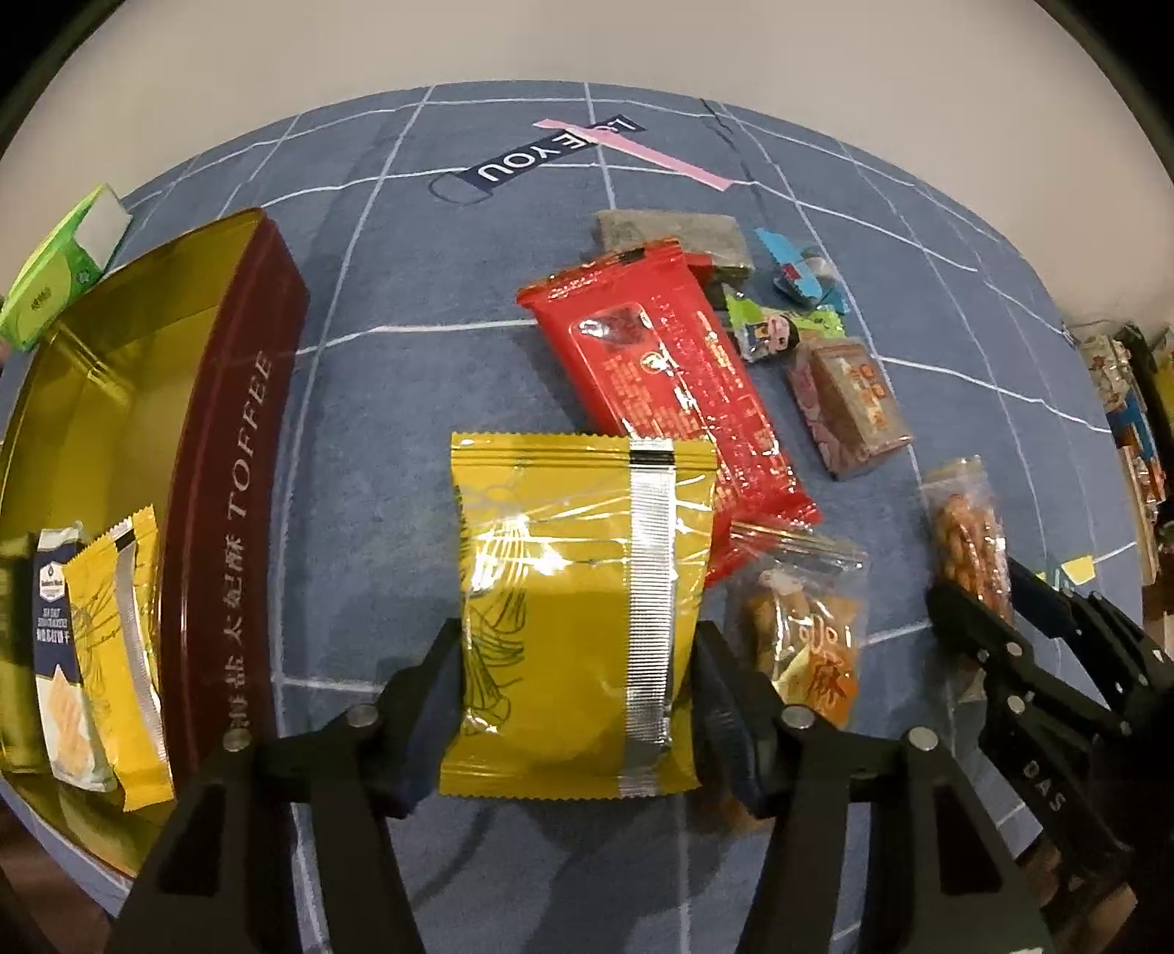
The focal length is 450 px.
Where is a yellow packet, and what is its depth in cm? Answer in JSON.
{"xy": [573, 588], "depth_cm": 10.3}
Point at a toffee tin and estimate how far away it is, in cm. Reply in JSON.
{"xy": [221, 478], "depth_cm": 9.9}
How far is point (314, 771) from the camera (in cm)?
5.6
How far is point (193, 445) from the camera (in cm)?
8.6
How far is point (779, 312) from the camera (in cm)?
15.1
